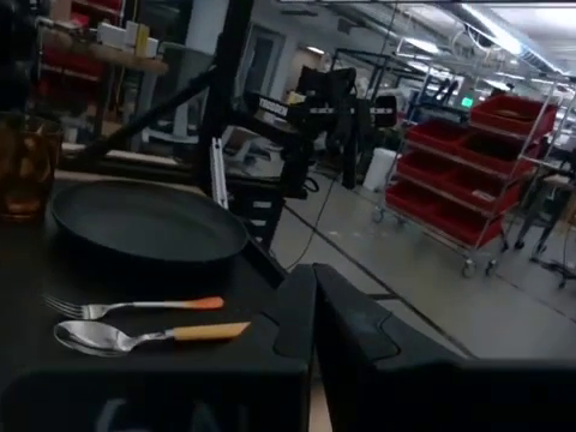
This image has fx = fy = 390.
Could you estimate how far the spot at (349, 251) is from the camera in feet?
~9ft
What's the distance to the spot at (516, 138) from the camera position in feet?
~9ft
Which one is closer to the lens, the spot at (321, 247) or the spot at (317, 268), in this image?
The spot at (317, 268)
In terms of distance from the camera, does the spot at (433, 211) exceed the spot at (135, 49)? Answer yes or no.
Yes
